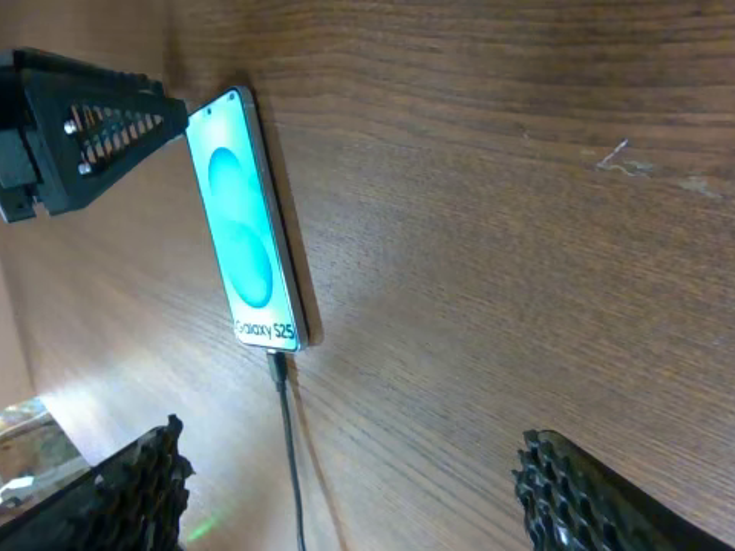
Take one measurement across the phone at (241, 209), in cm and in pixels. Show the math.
True span: about 14.6 cm
Endpoints: (215, 99), (274, 348)
Span in pixels = sqrt((274 - 215)^2 + (348 - 99)^2) = 256 px
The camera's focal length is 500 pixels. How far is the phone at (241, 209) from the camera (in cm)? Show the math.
Distance = focal length * true span / span in pixels = 500 * 14.6 / 256 = 28.5 cm
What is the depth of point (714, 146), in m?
0.135
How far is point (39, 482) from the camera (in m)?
2.127
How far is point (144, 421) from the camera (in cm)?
52.5
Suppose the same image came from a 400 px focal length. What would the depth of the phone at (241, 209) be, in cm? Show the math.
Distance = focal length * true span / span in pixels = 400 * 14.6 / 256 = 22.8 cm
